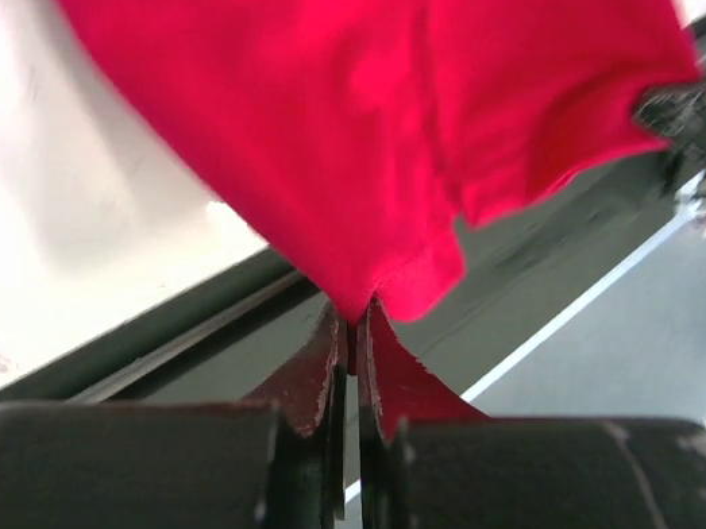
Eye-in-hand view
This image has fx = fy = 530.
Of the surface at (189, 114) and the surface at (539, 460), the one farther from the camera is the surface at (189, 114).
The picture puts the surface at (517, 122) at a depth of 20.7 cm.
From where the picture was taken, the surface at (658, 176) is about 34.9 cm away.
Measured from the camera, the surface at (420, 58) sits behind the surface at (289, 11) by 3.1 cm.
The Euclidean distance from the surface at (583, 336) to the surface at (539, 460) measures 37.6 cm.
